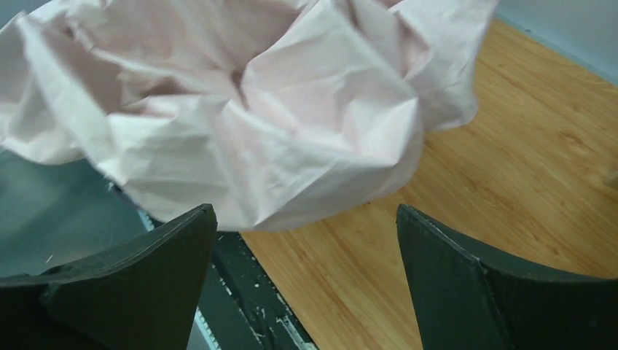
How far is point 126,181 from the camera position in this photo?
0.168 metres

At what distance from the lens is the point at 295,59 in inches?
7.33

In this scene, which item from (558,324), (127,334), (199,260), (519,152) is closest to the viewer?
(558,324)

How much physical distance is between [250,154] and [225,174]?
0.018 metres

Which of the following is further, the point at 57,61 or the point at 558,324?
the point at 57,61

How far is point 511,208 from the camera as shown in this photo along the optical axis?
50.4 centimetres

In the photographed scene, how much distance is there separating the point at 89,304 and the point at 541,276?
0.093 metres

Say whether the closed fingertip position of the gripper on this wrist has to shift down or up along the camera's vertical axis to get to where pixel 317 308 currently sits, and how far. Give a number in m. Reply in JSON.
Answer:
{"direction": "down", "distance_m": 0.191}

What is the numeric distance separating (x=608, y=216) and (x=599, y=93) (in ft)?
0.793

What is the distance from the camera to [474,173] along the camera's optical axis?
1.761 feet

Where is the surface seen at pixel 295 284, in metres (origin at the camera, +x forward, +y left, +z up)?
(0.500, 0.016, -0.177)

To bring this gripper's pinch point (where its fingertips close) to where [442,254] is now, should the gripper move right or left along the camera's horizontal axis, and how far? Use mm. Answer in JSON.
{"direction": "right", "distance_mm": 48}

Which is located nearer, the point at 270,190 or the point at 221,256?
the point at 270,190

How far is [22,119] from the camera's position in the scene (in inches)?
8.76

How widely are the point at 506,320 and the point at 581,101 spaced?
2.302 ft

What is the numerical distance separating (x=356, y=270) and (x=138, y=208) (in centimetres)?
41.7

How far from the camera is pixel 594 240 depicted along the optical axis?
46.9 cm

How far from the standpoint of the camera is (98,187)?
0.619 meters

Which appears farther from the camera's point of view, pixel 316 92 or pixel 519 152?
pixel 519 152

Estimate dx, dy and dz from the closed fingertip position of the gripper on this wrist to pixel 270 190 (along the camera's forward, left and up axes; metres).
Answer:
(0.023, 0.013, 0.008)

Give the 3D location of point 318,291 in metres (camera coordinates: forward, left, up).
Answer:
(0.490, -0.021, -0.185)

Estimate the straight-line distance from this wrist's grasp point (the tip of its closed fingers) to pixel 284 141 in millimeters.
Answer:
37

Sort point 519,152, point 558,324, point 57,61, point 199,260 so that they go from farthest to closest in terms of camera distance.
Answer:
point 519,152 > point 57,61 > point 199,260 > point 558,324

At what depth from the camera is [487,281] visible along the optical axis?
0.072 meters

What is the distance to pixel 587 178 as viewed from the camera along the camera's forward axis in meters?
0.508

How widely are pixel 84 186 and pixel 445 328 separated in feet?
2.372

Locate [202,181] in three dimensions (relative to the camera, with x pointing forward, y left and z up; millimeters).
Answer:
(174, 57, -5)
